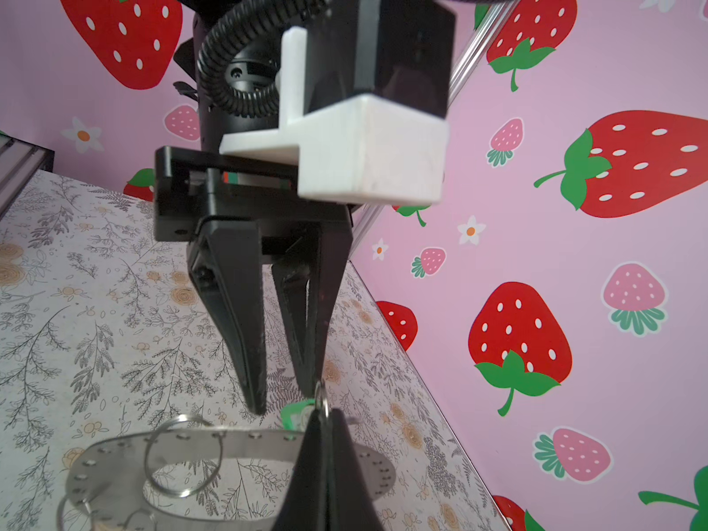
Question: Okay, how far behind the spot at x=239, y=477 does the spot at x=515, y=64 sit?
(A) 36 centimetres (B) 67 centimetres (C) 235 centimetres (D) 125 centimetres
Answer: A

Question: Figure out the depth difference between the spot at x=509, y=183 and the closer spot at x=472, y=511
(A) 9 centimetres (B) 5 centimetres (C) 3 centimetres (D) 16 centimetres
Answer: D

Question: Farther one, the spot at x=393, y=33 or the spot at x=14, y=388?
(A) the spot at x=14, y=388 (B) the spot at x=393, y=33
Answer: A

